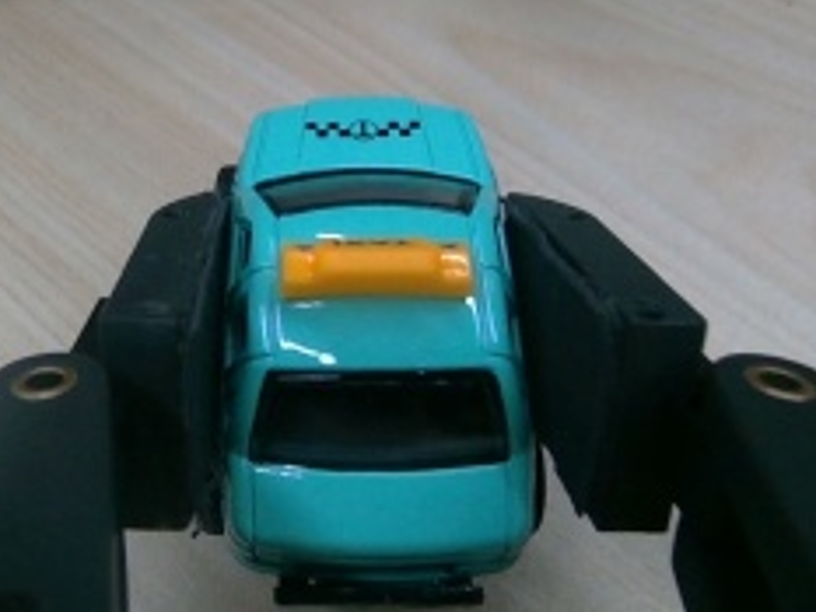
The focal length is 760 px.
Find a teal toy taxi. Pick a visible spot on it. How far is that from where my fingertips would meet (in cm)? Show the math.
Where the fingertips would meet: at (360, 246), depth: about 11.2 cm
Teal toy taxi: at (379, 449), depth: about 7.9 cm
Forward = object depth - fingertip depth = 7.9 - 11.2 = -3.3 cm
Right of the fingertips: about 0.0 cm
Down from the fingertips: about 1.9 cm
Straight-line distance = sqrt(forward^2 + right^2 + down^2) = sqrt((-3.3)^2 + 0.0^2 + 1.9^2) = 3.8 cm
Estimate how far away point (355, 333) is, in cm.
8.2
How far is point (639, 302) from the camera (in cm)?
7.4
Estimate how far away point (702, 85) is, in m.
0.158
